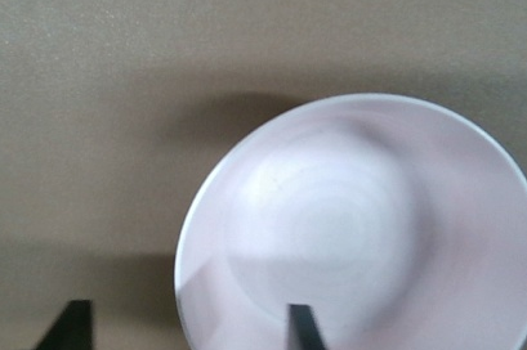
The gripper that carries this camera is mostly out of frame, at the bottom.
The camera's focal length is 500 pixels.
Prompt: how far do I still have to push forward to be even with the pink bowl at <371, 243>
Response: 1.5 in ahead.

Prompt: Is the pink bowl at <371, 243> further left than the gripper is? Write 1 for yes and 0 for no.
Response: 0

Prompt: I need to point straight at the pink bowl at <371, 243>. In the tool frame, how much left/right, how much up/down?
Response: Go 2.8 in to the right and 1.0 in up.

